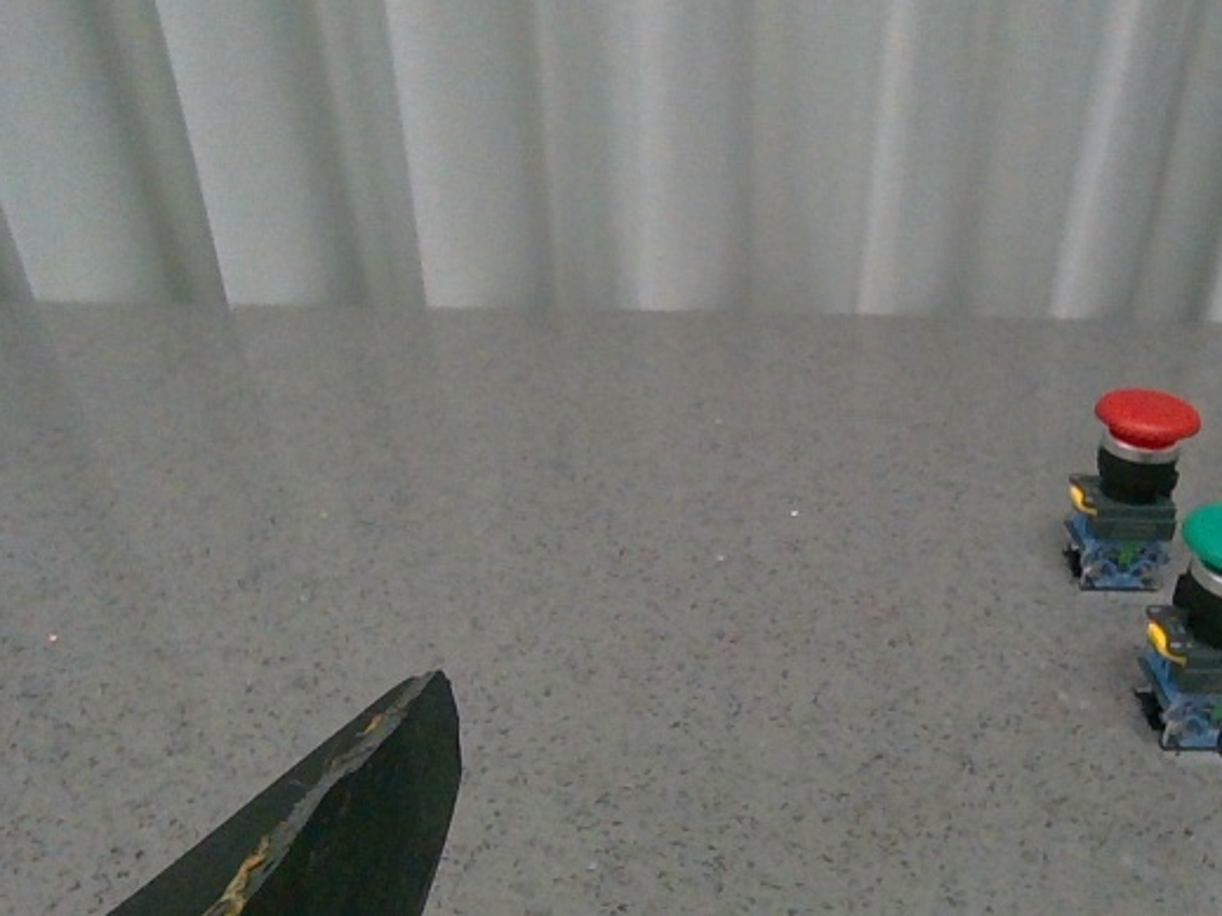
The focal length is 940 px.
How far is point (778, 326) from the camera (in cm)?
65.9
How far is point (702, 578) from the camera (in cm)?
38.8
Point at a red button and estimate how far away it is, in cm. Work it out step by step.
Position in the image: (1147, 417)
Edge pixels: (1098, 419), (1199, 419)
Span in the image = 1199 - 1098 = 101 px
True span ≈ 3.7 cm
Depth = focal length × true span / span in the image = 940 × 3.7 / 101 = 34.4 cm
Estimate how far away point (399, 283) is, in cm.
70.3
